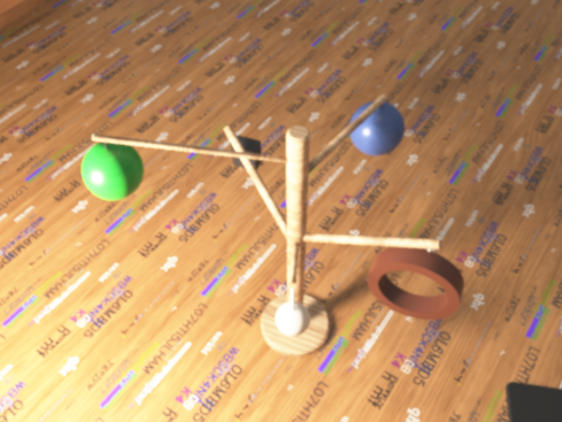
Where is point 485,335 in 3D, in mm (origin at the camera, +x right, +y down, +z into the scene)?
(297, 180, 836)

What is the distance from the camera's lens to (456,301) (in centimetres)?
60.9

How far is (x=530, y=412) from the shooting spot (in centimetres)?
75.6

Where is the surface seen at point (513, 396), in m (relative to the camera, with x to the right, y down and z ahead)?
(0.309, 0.247, 0.770)

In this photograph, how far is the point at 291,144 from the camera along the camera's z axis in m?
0.55

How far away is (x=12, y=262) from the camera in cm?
92.4

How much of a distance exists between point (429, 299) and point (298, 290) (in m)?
0.17

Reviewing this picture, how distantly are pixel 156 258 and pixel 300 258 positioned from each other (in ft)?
1.08

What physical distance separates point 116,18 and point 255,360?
973mm

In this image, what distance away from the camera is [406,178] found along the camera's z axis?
3.393ft

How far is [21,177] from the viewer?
41.26 inches

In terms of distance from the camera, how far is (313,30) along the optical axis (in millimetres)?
1340

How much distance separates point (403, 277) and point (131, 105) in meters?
0.66

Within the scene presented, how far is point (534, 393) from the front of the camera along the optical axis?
2.533ft

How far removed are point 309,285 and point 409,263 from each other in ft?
1.04

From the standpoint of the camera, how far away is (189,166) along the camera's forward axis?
1062 mm

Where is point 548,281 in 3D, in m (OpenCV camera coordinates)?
(0.413, 0.108, 0.894)
